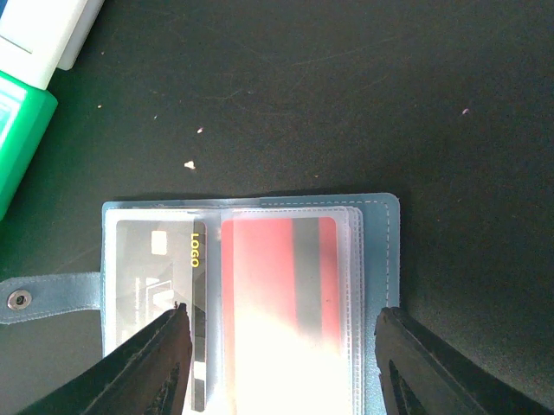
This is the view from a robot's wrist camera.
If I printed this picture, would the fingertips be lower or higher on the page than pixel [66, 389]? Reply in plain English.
The fingertips are higher in the picture.
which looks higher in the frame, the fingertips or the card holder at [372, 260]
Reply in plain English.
The card holder at [372, 260] is higher in the frame.
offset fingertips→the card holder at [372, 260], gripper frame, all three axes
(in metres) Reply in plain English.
0.033 metres right, 0.001 metres up and 0.032 metres forward, relative to the hand.
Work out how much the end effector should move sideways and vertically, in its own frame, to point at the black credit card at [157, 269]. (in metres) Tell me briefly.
Go 0.059 metres left and 0.024 metres down.
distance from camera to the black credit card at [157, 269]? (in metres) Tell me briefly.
I'd estimate 0.160 metres.
